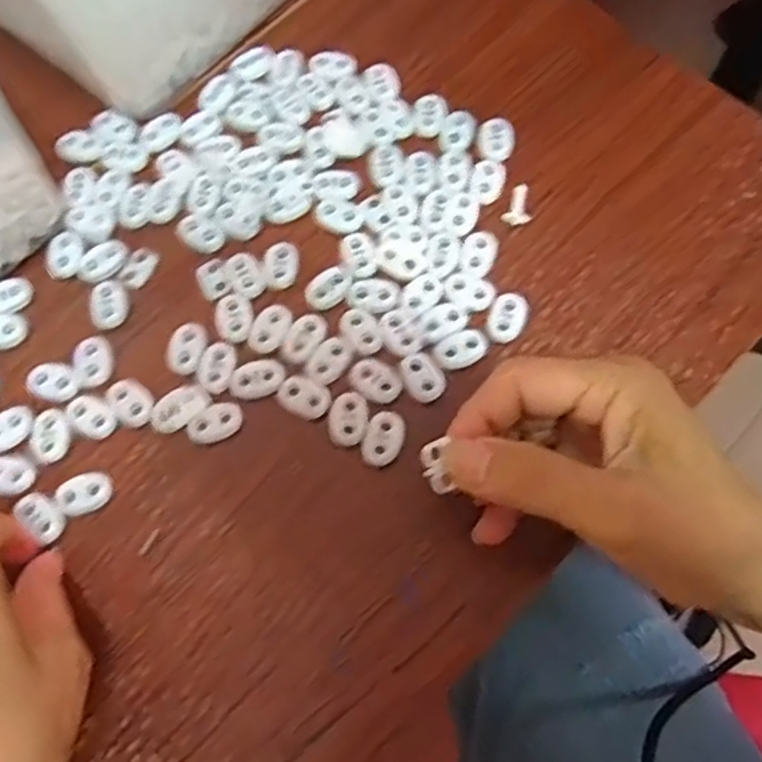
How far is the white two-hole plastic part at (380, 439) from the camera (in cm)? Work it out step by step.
Edges: (382, 410), (382, 467)
Physical size ≈ 2.4 cm
Size in the image = 467 - 410 = 57 px
Focal length ≈ 760 px
Distance from the camera = focal length * physical size / size in the image = 760 * 2.4 / 57 = 32.0 cm
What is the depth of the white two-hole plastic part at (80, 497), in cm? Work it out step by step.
Edges: (56, 502), (112, 483)
Physical size ≈ 2.5 cm
Size in the image = sqrt((112 - 56)^2 + (502 - 483)^2) = 59 px
Distance from the camera = focal length * physical size / size in the image = 760 * 2.5 / 59 = 32.2 cm
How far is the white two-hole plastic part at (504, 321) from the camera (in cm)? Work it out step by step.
Edges: (507, 292), (507, 343)
Physical size ≈ 2.3 cm
Size in the image = 343 - 292 = 51 px
Distance from the camera = focal length * physical size / size in the image = 760 * 2.3 / 51 = 34.3 cm
